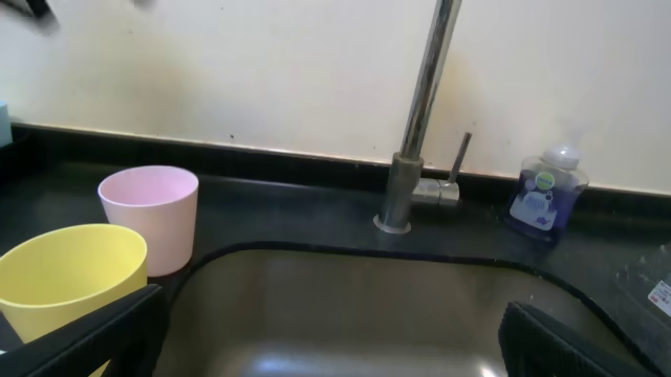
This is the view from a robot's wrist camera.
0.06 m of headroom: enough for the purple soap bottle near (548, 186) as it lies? no
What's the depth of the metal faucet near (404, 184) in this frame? Relative to the camera, the metal faucet near (404, 184) sits at a depth of 0.390 m.
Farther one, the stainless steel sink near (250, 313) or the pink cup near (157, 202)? Of the stainless steel sink near (250, 313) and the pink cup near (157, 202), the more remote from the camera is the stainless steel sink.
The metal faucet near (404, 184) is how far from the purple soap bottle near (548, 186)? The Euclidean distance from the purple soap bottle near (548, 186) to the metal faucet near (404, 184) measures 0.192 m.
